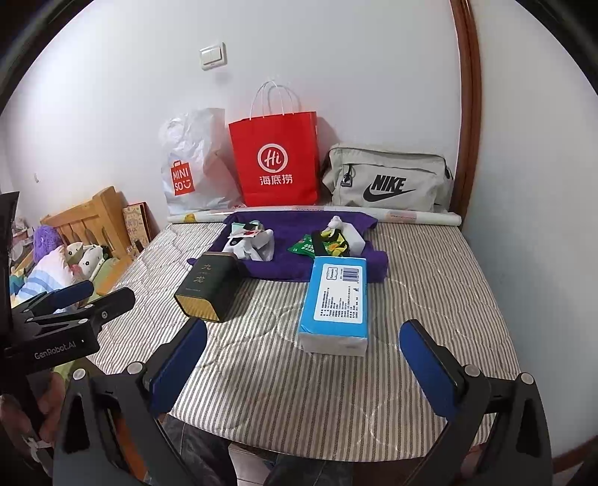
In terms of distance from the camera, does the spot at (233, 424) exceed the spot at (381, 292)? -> no
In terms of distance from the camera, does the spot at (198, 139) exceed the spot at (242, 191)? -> no
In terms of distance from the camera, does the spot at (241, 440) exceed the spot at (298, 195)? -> no
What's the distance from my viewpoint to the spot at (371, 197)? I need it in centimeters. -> 57.8
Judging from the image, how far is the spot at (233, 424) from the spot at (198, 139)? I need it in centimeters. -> 66.4
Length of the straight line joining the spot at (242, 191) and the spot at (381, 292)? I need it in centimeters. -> 53.1
